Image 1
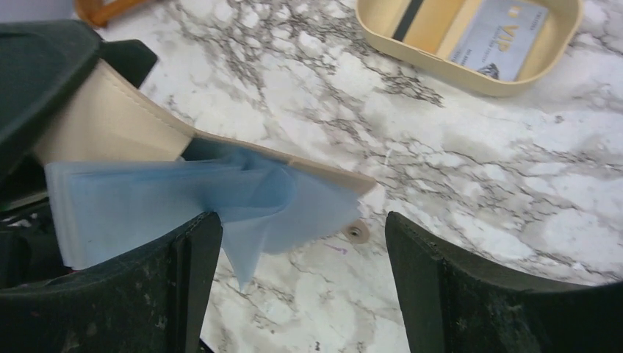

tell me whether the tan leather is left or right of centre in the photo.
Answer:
Left.
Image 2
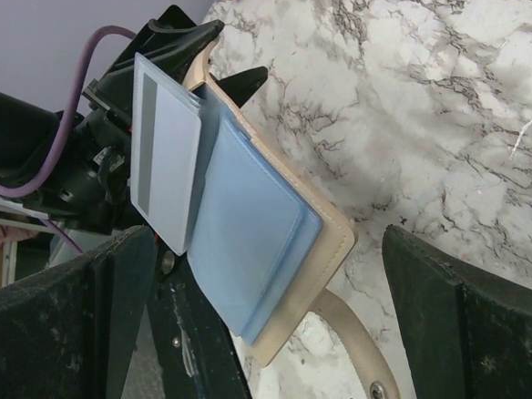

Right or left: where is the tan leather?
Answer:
Right.
